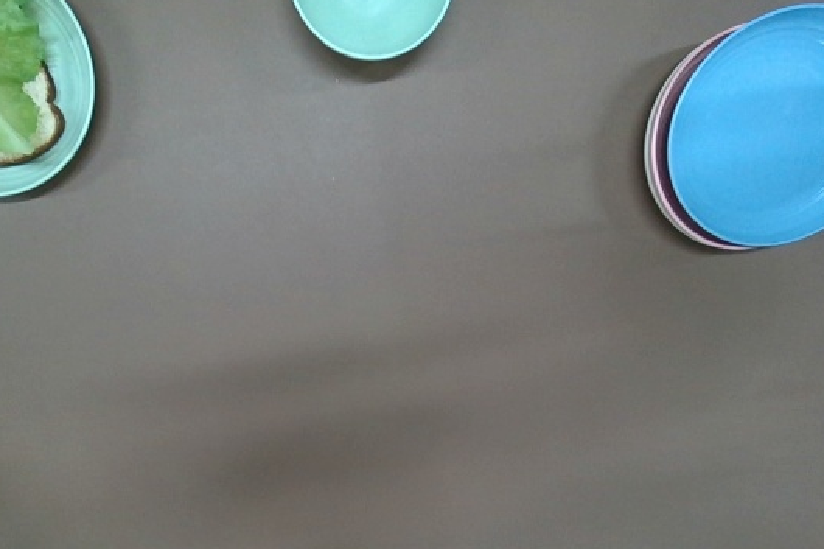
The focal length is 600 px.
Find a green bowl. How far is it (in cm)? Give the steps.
Position in the image: (369, 17)
Edge pixels: (303, 19), (440, 19)
Size in pixels = 440 - 303 = 137 px
Physical size ≈ 11.2 cm
Distance from the camera = focal length * physical size / size in pixels = 600 * 11.2 / 137 = 49.1 cm
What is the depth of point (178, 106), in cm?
53.5
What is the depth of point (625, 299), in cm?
60.1
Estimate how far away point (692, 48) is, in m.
0.55
